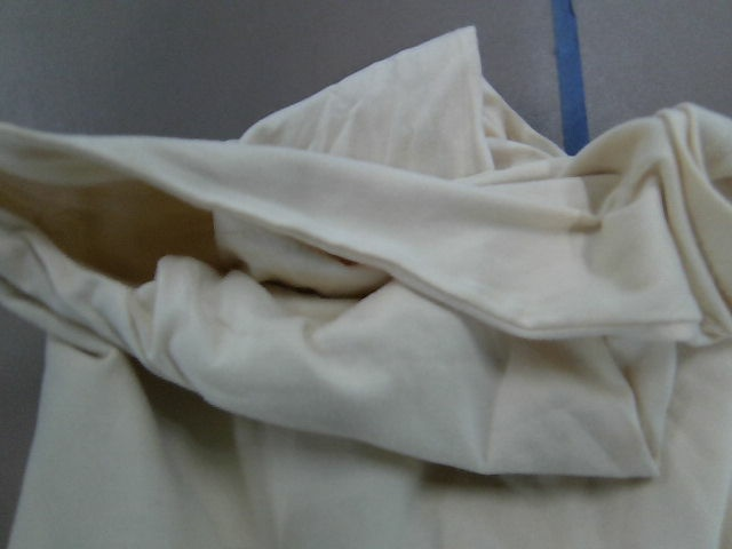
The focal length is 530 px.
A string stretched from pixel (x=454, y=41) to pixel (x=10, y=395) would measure 0.225 m.
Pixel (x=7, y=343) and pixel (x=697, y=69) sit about 0.307 m from each other.
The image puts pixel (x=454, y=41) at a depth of 0.202 m.
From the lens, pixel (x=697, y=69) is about 0.218 m away.
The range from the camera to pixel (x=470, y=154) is 0.198 m.
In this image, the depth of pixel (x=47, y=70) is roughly 0.246 m.
